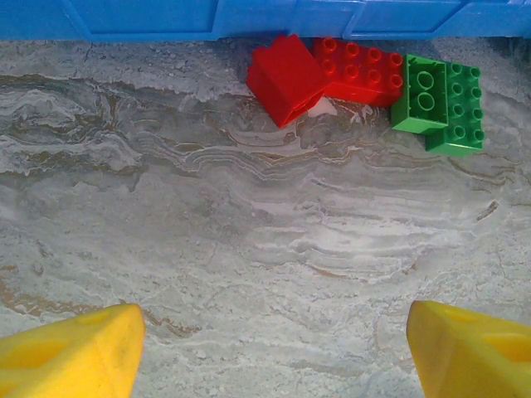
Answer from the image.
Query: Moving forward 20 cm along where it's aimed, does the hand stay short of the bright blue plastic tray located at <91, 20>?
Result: No.
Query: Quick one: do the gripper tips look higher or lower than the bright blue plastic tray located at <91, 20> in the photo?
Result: Lower.
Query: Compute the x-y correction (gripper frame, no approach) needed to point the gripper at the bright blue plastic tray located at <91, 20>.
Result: Left 9.3 cm, up 8.3 cm.
